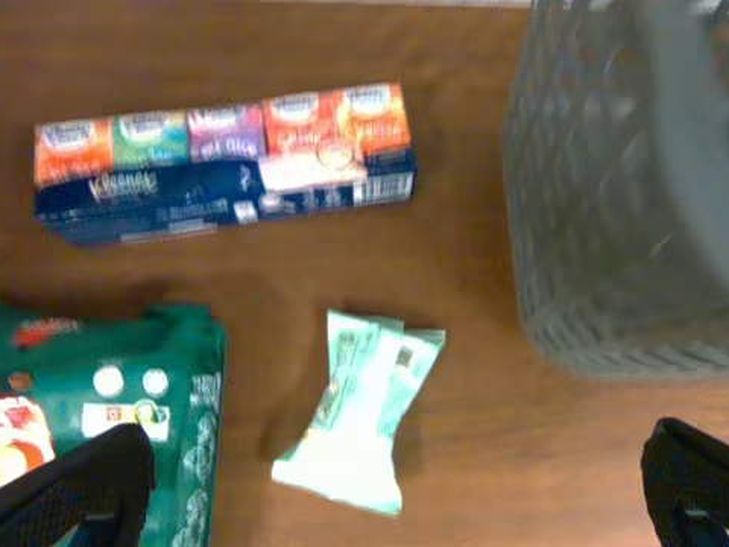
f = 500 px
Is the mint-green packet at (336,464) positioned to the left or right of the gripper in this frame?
left
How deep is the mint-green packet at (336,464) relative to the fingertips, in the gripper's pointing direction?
around 15.6 cm
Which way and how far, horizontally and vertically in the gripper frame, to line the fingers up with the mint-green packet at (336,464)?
left: 4.4 cm, down: 17.3 cm
